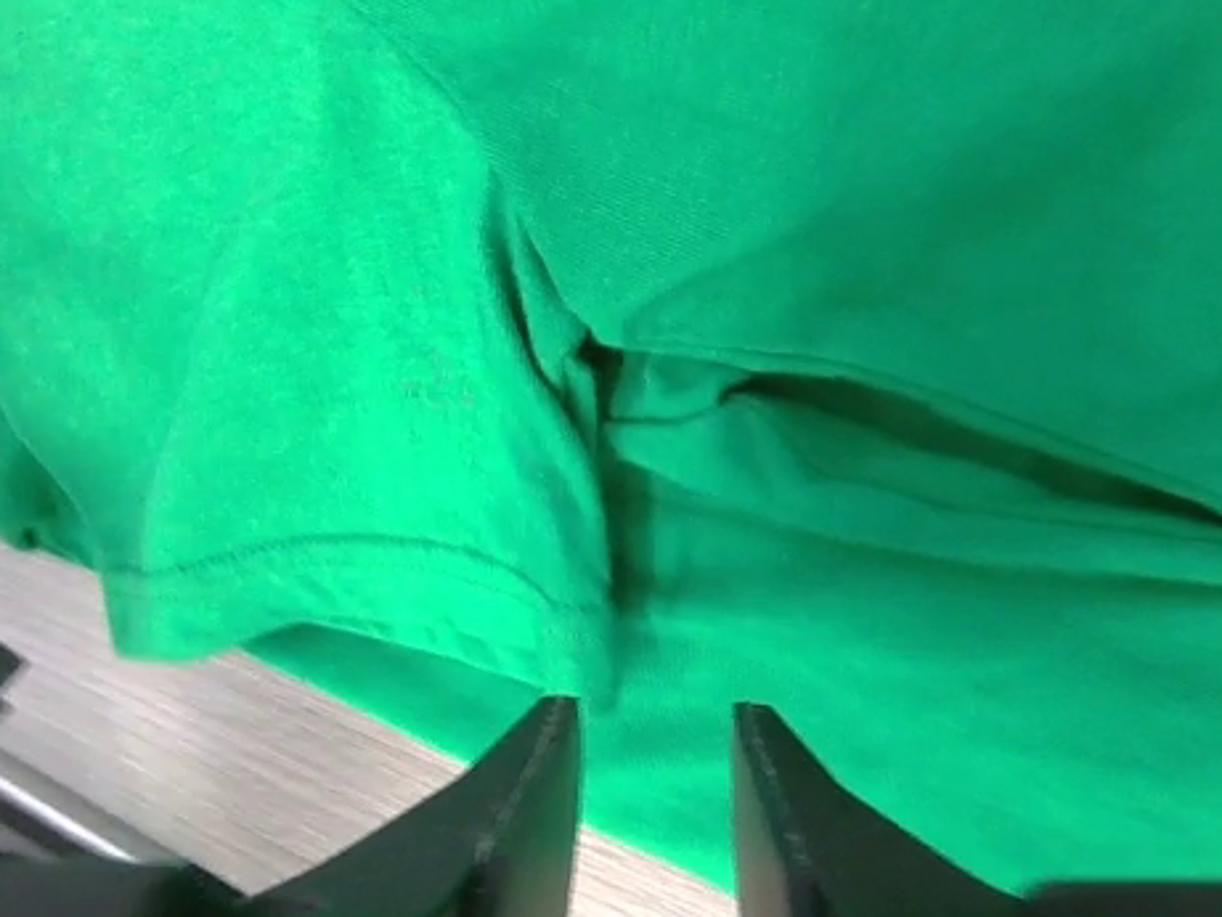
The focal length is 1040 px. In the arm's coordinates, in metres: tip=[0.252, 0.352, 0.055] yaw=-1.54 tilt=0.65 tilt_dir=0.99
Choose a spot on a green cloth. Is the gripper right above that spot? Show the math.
Green cloth: at (974, 369)
Where the gripper would land: (761, 621)
Offset right in the image ≈ 0.030 m
Offset up in the image ≈ 0.049 m
Image right, in the arm's axes = (cos(yaw), sin(yaw)) = (cos(-1.54), sin(-1.54)) = (0.031, -1.000)
Image up, in the arm's axes = (-sin(yaw), cos(yaw)) = (1.000, 0.031)
Move = offset right × image right + offset up × image up = 0.030 × (0.031, -1.000) + 0.049 × (1.000, 0.031) = (0.050, -0.028) m
Target = tip + move = (0.252, 0.352) + (0.050, -0.028) = (0.302, 0.324) m
Distance to move = √(0.050² + (-0.028)²) = 0.057 m
Lined up (within 0.02 m)? 0.057 ≥ 0.02, so no
